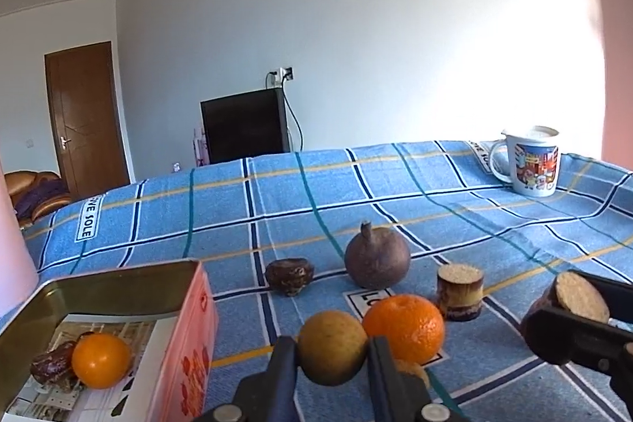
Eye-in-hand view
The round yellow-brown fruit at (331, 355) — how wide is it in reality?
0.023 m
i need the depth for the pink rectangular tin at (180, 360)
0.154 m
